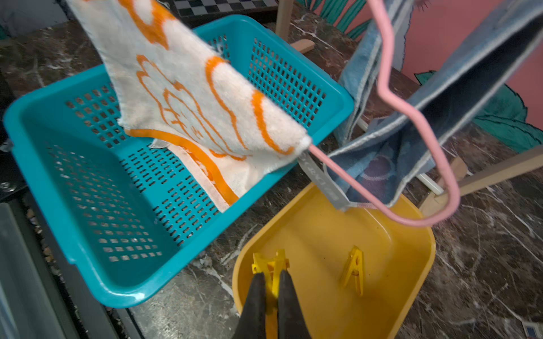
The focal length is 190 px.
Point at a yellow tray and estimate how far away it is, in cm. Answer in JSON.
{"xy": [317, 233], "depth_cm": 28.6}
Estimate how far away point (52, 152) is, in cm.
20.9
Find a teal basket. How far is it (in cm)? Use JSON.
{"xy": [133, 217], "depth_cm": 24.3}
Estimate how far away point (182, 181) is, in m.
0.300
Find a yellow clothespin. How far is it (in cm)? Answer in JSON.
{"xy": [353, 269], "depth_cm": 26.1}
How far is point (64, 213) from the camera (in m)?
0.168
